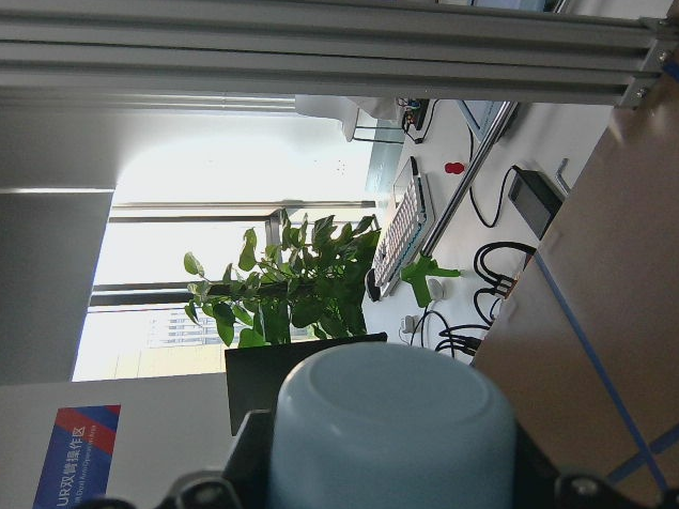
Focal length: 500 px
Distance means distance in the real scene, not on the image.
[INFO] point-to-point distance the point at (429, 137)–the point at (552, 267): 0.609m.
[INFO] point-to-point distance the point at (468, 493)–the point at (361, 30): 0.308m.
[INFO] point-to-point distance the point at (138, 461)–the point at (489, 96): 2.435m.
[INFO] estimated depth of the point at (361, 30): 0.338m.
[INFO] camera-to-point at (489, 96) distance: 0.390m.
